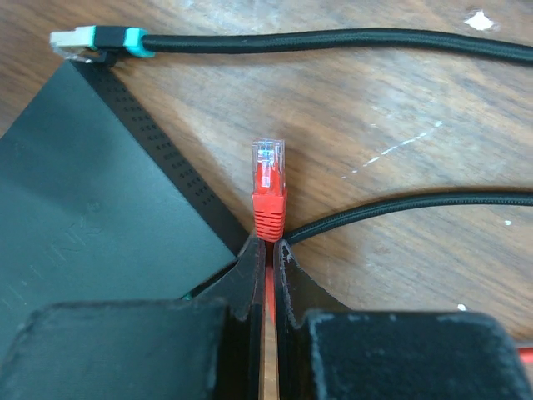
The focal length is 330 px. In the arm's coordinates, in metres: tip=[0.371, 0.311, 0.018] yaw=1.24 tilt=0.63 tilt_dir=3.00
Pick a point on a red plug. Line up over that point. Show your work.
Red plug: at (269, 196)
Going straight down, the gripper lands at: (272, 239)
Offset right in the image ≈ 0.002 m
Offset up in the image ≈ 0.026 m
Image right, in the arm's axes = (cos(yaw), sin(yaw)) = (cos(1.24), sin(1.24)) = (0.325, 0.946)
Image up, in the arm's axes = (-sin(yaw), cos(yaw)) = (-0.946, 0.325)
Move = offset right · image right + offset up · image up = 0.002 · (0.325, 0.946) + 0.026 · (-0.946, 0.325) = (-0.024, 0.010) m
Goal = tip + move = (0.371, 0.311) + (-0.024, 0.010) = (0.347, 0.321) m
Distance to move = √((-0.024)² + 0.010²) = 0.026 m
Lined up before the move (within 0.02 m)? 0.026 ≥ 0.02, so no
